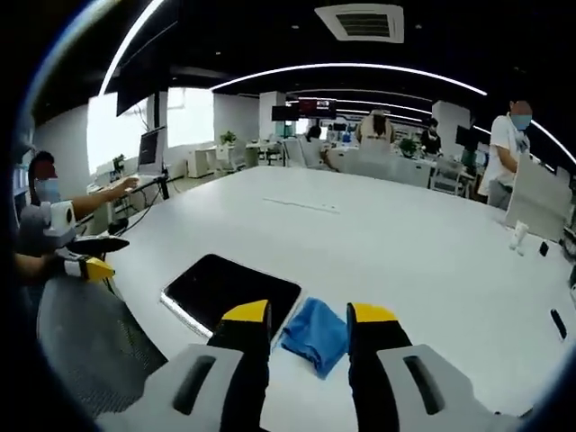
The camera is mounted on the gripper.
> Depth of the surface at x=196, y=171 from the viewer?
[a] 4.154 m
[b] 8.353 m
a
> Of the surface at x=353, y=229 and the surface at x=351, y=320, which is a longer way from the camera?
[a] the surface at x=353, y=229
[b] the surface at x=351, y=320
a
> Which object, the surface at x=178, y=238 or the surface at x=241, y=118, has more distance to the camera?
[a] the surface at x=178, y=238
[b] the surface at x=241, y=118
b
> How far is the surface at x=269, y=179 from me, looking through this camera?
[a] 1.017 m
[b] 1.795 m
a
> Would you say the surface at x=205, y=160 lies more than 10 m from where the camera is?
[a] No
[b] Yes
a
